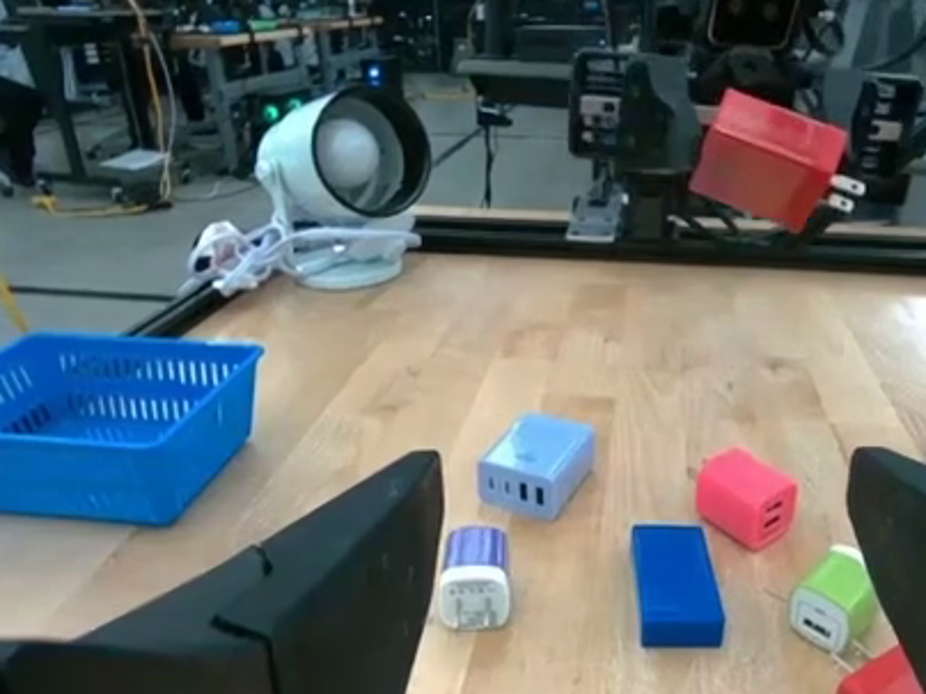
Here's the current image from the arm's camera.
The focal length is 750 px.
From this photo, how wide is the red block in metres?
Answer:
Around 0.058 metres.
